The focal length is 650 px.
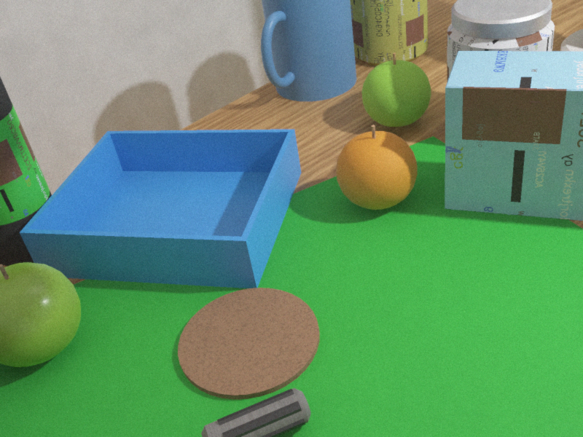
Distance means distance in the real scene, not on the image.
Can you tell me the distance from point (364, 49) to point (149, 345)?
0.423 m

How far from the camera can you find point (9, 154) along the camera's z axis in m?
0.465

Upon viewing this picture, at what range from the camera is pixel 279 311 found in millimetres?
424

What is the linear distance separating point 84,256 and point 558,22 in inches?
22.82

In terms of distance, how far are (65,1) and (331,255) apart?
55.8 centimetres

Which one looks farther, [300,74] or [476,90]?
[300,74]

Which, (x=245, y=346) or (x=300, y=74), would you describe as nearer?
(x=245, y=346)

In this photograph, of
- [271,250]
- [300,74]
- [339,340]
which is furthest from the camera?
[300,74]

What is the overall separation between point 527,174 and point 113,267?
0.299m

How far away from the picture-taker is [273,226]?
19.09 inches

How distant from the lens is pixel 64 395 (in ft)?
1.304

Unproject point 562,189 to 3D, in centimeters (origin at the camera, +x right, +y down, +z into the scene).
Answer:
(18.6, -2.0, 44.9)

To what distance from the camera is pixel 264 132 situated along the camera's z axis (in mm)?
539

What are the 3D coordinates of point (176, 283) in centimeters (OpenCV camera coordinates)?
(-8.2, 4.6, 46.5)

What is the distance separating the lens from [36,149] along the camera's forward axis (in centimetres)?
86.4

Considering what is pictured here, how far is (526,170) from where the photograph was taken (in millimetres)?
450

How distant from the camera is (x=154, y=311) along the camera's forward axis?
0.446 m

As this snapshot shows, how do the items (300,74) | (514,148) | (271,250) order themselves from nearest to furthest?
(514,148) → (271,250) → (300,74)

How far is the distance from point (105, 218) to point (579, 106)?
14.41 inches

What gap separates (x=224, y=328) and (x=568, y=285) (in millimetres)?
219

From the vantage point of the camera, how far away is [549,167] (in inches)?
17.43

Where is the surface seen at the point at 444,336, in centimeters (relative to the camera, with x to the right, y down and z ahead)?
(9.2, 7.1, 39.3)
